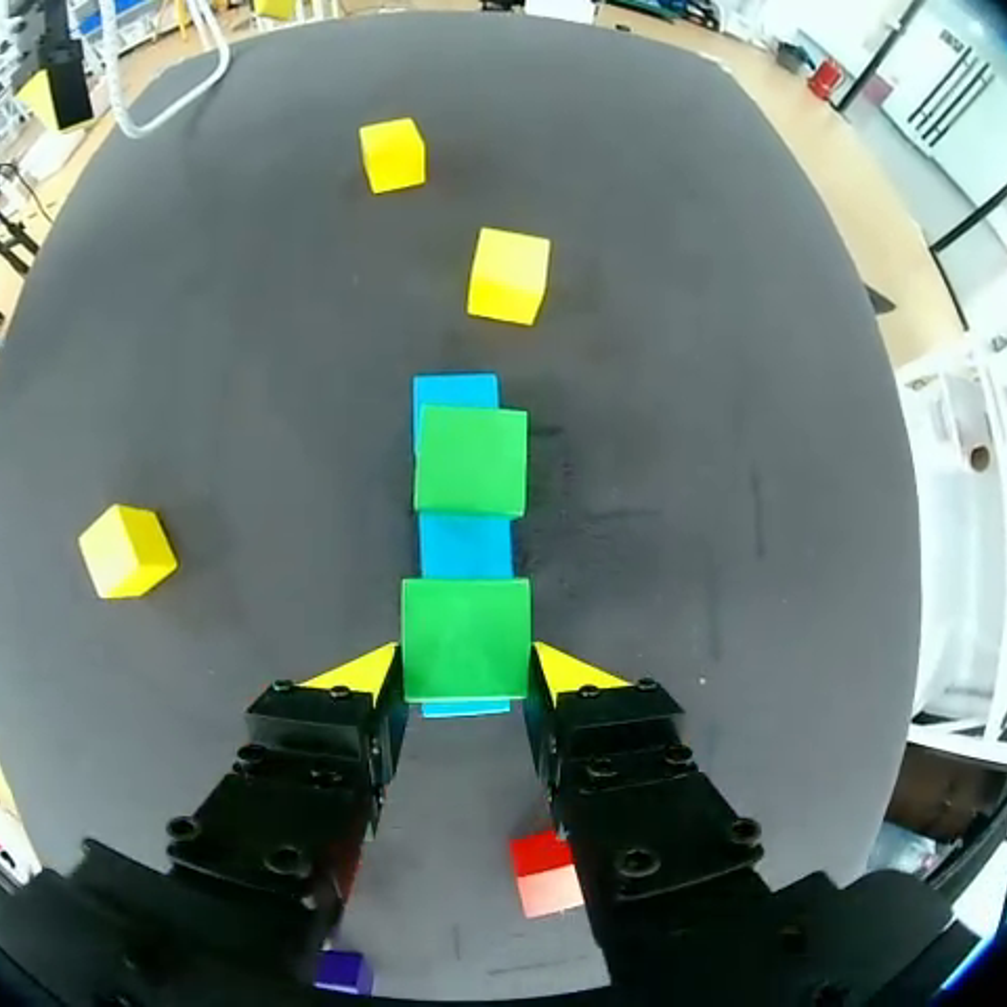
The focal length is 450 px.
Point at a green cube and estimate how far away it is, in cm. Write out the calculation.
Location: (464, 628)
Edges: (401, 640), (529, 640)
Apparent span = 529 − 401 = 128 px
Real span ≈ 3.0 cm
Distance = focal length × real span ÷ apparent span = 450 × 3.0 ÷ 128 = 10.5 cm
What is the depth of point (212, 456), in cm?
17.3
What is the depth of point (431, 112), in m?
0.217
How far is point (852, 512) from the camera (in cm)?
19.3
